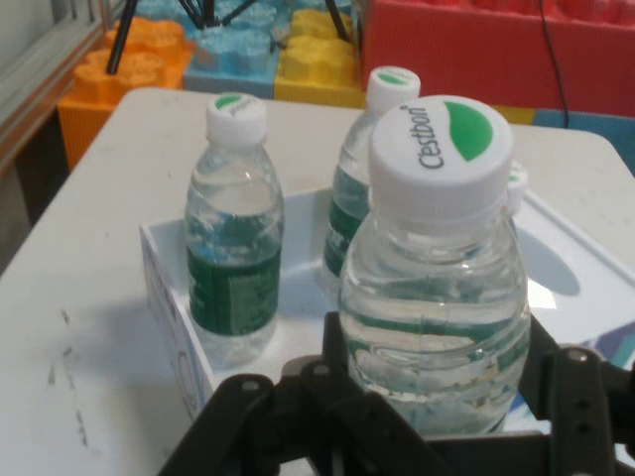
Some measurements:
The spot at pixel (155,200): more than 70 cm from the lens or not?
Nope.
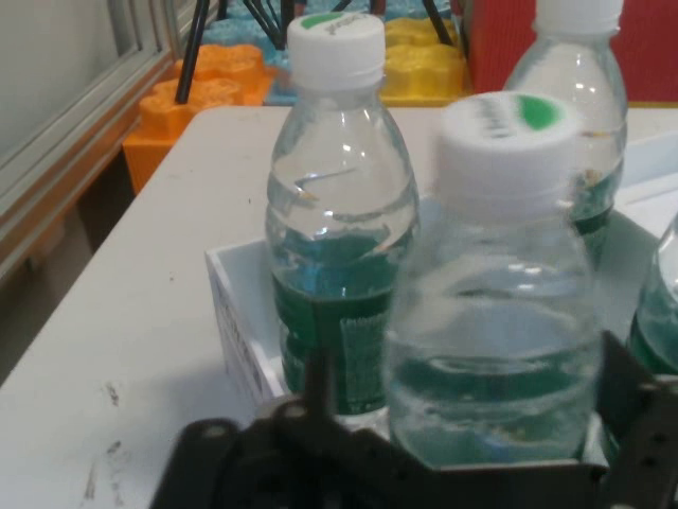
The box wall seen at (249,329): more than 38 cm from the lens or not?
Nope.
